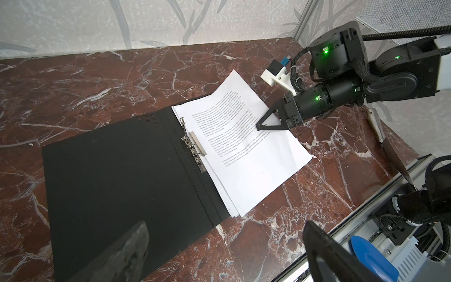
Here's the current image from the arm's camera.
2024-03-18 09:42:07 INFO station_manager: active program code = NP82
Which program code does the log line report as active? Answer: NP82
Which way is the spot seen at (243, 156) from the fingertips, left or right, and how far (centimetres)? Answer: right 5.3
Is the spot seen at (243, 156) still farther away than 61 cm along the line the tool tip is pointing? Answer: no
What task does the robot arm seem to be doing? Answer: It seems to be handling the printed pages in an open binder.
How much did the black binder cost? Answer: Can't tell from the photo
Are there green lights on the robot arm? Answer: Yes, there are
